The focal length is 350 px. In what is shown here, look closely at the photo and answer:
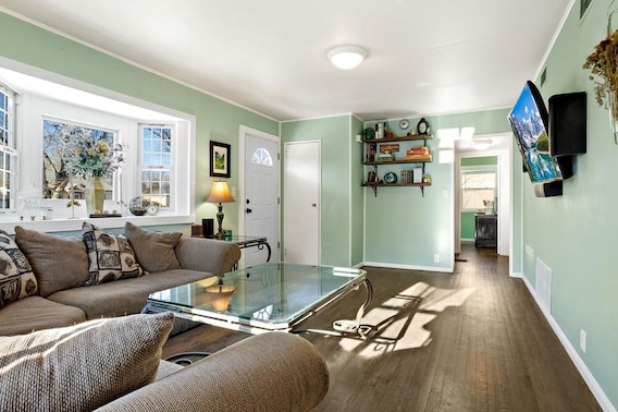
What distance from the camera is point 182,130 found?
3984mm

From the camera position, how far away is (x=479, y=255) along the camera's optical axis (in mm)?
6907

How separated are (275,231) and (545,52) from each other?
4.03m

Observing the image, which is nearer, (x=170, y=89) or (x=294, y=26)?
(x=294, y=26)

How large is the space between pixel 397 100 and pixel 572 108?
2.67 metres

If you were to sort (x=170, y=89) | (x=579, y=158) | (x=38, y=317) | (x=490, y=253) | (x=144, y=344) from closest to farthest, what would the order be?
(x=144, y=344) < (x=38, y=317) < (x=579, y=158) < (x=170, y=89) < (x=490, y=253)

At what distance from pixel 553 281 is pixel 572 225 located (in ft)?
2.64

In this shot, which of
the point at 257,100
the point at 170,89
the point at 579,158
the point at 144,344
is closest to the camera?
the point at 144,344

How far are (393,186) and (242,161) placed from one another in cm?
241

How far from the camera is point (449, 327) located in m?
2.96

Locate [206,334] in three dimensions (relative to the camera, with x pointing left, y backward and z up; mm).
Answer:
(813, -2737, -1009)

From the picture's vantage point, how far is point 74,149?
3.30 m

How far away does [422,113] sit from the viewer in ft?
17.4

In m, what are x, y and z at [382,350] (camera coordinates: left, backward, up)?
(-0.53, -2.49, -1.03)

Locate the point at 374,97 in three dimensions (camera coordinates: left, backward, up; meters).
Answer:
(-0.85, -4.45, 1.39)

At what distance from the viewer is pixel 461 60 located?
329cm

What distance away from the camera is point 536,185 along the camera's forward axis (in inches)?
122

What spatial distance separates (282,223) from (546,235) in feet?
11.8

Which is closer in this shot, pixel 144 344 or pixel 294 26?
pixel 144 344

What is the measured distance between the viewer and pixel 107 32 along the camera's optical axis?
9.01 feet

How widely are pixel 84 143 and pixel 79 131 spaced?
4.8 inches

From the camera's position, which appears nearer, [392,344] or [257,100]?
[392,344]

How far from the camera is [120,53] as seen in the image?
3150 millimetres
